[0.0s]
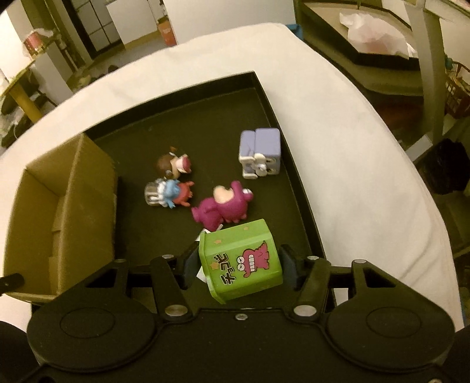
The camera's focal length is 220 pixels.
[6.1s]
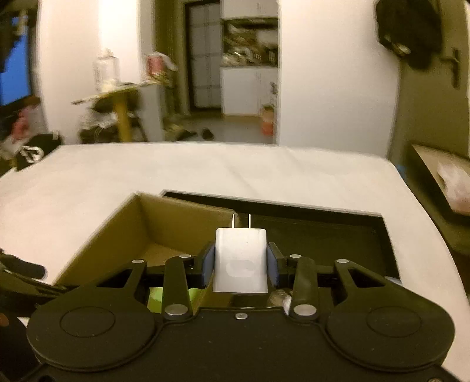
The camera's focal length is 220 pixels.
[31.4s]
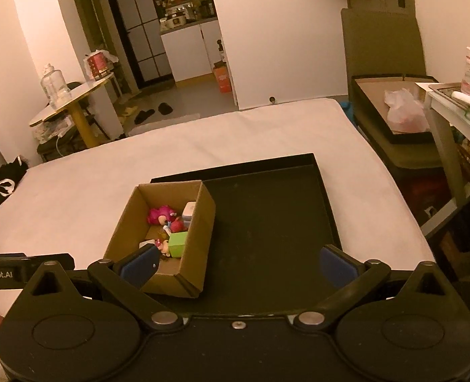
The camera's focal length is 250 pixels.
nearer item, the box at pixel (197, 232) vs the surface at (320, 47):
the box at pixel (197, 232)
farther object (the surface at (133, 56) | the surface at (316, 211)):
the surface at (133, 56)
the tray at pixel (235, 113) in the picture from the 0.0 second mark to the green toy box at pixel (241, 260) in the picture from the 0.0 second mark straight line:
243 mm
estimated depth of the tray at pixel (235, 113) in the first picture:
306 mm
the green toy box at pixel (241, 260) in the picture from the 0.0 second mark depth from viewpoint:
120 mm
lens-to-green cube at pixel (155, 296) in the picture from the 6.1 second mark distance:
194 mm
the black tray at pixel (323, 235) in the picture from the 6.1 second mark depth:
332 mm
